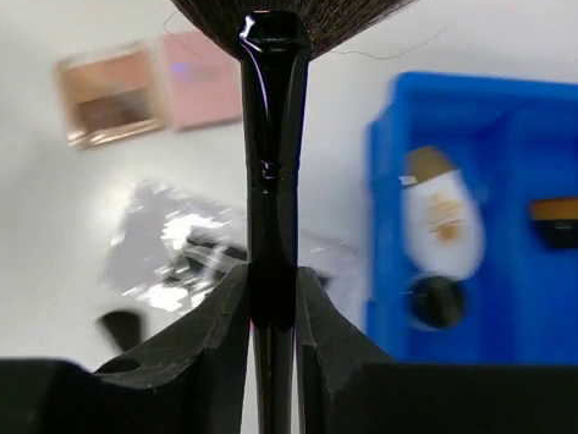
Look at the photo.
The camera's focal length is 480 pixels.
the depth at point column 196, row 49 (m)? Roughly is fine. 0.36 metres
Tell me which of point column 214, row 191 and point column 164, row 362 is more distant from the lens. Point column 214, row 191
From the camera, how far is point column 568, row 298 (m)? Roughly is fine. 0.36 metres
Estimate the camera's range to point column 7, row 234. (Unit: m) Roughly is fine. 0.34 metres
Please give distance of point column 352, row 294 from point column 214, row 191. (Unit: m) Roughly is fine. 0.13 metres
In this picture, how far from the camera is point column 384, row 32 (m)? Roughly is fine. 0.38 metres
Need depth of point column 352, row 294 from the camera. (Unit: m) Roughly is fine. 0.35 metres
